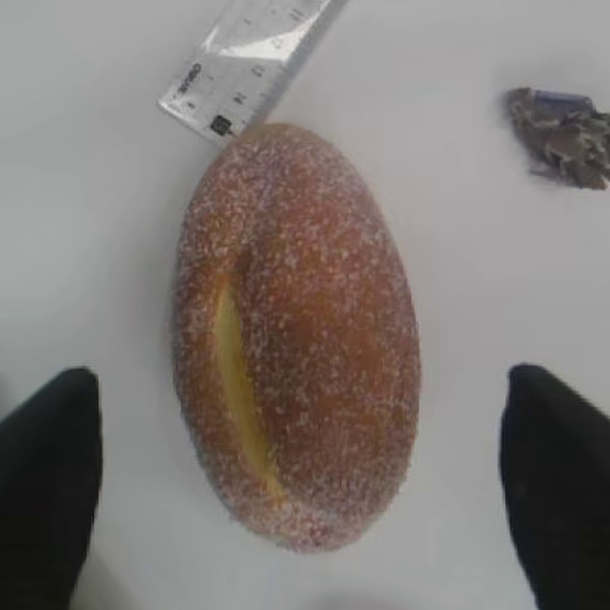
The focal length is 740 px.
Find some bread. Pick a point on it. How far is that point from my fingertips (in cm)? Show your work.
Where the fingertips would meet: at (303, 420), depth ≈ 12.0 cm
Bread: at (296, 354), depth ≈ 16.8 cm
Forward = object depth − fingertip depth = 16.8 − 12.0 = 4.8 cm
Right of the fingertips ≈ -0.1 cm
Down from the fingertips ≈ -0.2 cm
Total distance = √(forward² + right² + down²) = √(4.8² + (-0.1)² + (-0.2)²) = 4.8 cm
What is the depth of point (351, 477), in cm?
17.5
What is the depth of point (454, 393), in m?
0.237
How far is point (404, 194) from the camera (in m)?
0.231
